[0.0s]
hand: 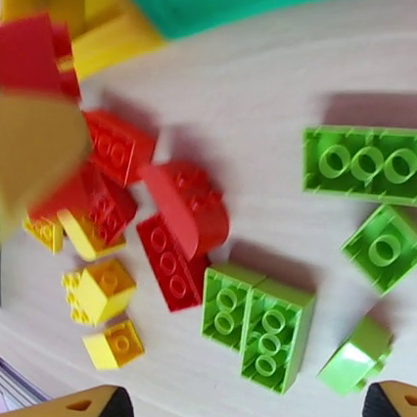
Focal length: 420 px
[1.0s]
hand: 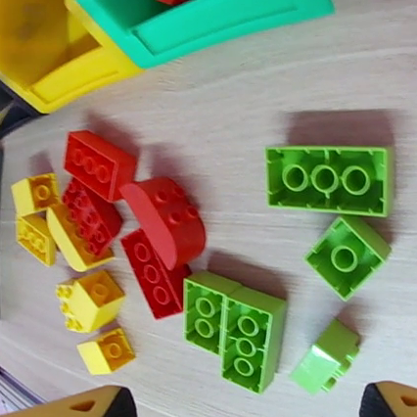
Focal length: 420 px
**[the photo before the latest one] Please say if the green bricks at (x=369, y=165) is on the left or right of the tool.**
right

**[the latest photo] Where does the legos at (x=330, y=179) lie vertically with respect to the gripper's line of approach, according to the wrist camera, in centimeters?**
0.2 centimetres up

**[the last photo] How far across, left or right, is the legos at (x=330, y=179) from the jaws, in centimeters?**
4.2 centimetres right

